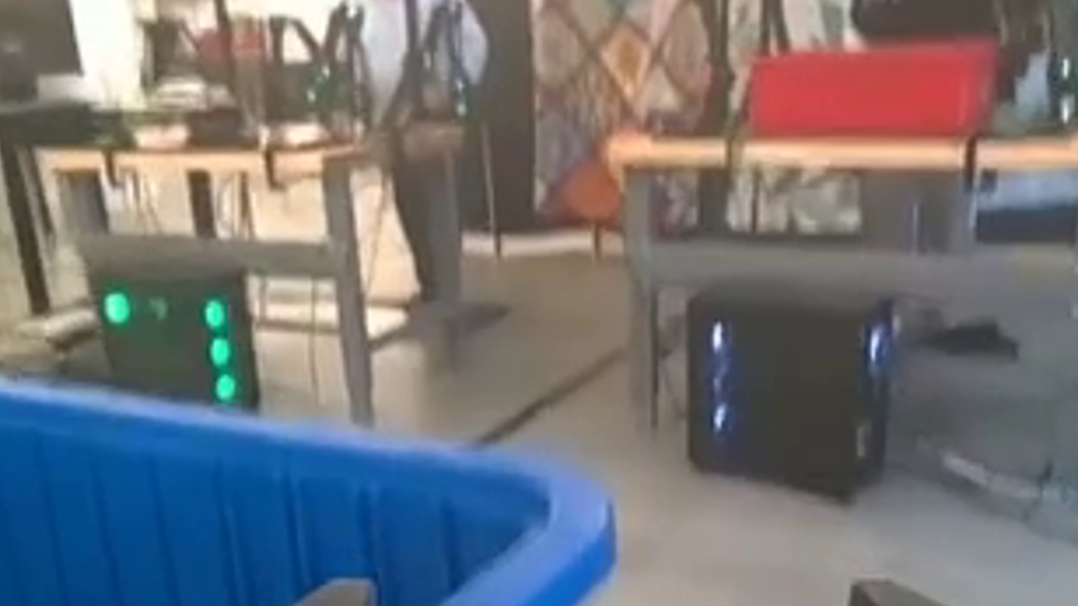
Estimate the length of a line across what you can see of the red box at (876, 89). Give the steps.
Physical span: about 57.7 cm
Edge pixels: (750, 89), (995, 89)
Span in the image = 995 - 750 = 245 px
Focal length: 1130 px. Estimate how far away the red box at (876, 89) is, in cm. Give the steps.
Distance from the camera = focal length * physical span / span in the image = 1130 * 57.7 / 245 = 266.1 cm
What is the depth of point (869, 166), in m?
2.632
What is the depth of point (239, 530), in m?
0.399
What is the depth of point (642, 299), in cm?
318.7
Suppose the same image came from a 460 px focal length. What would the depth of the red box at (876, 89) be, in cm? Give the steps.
Distance from the camera = focal length * physical span / span in the image = 460 * 57.7 / 245 = 108.3 cm
